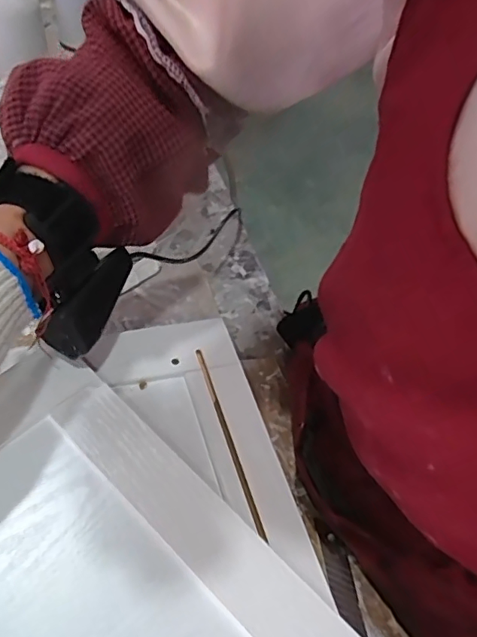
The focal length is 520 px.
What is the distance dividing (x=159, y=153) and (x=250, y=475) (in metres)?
0.18

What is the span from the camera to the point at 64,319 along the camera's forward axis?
0.26 metres

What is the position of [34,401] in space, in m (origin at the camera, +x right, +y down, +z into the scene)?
(-0.118, 0.049, 0.274)

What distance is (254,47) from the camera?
25.8 cm

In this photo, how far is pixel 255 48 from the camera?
0.26 m

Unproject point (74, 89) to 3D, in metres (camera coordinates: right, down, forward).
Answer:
(-0.079, -0.102, 0.249)

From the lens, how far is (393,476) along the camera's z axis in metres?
0.25

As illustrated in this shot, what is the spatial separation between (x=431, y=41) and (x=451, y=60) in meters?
0.02

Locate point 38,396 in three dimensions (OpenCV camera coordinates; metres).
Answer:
(-0.116, 0.047, 0.277)

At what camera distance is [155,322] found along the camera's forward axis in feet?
1.41

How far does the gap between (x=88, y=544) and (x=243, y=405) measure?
130mm

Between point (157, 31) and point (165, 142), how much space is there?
1.91 inches

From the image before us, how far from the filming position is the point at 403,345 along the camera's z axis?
0.680 ft

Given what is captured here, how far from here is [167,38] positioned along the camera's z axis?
0.883 ft

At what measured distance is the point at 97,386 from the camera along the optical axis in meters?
0.29

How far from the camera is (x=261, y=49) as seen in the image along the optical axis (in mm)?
259
